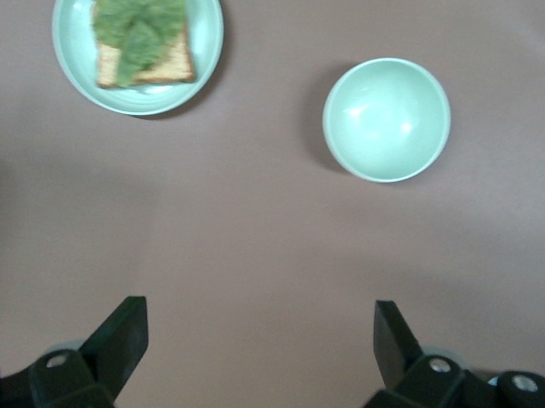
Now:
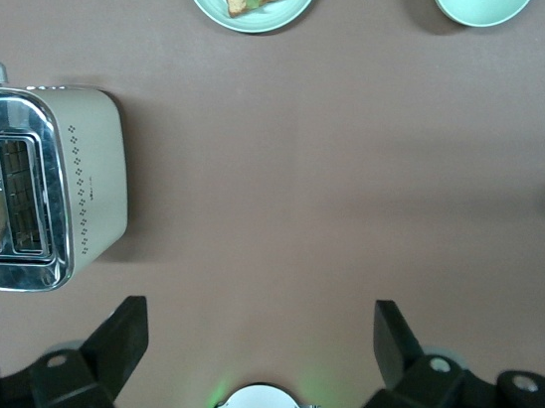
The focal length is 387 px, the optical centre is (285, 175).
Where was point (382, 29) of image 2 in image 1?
[270, 147]
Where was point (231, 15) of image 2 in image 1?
[100, 86]
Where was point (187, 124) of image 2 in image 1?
[22, 192]
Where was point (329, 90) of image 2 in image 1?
[196, 199]
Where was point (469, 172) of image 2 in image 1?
[337, 335]
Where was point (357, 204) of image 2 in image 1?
[199, 338]
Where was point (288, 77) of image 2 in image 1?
[152, 172]
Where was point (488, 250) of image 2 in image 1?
out of view
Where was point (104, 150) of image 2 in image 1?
out of view
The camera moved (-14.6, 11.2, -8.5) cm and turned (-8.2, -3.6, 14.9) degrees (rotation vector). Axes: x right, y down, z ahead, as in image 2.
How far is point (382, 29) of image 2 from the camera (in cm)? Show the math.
Match in image 1: (270, 147)
Lens distortion: small
With the camera's turn undone = (270, 147) rotated by (8.2, 3.6, -14.9) degrees = (280, 93)
Disparity in x = 280 - 382 = -102 px
Pixels from centre = 280 - 285 = -5 px
Depth = (focal length * move right - pixels from centre * move ahead) / disparity = (387 * (-14.6) - (-5) * (-8.5)) / (-102) = (-5650.2 - 42.5) / (-102) = -5692.7 / (-102) = 55.8 cm
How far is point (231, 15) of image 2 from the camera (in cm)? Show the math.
Match in image 1: (100, 86)
Lens distortion: small
With the camera's turn undone = (100, 86) rotated by (8.2, 3.6, -14.9) degrees = (99, 78)
Disparity in x = 99 - 231 = -132 px
Pixels from centre = 99 - 285 = -186 px
Depth = (focal length * move right - pixels from centre * move ahead) / disparity = (387 * (-14.6) - (-186) * (-8.5)) / (-132) = (-5650.2 - 1581) / (-132) = -7231.2 / (-132) = 54.8 cm
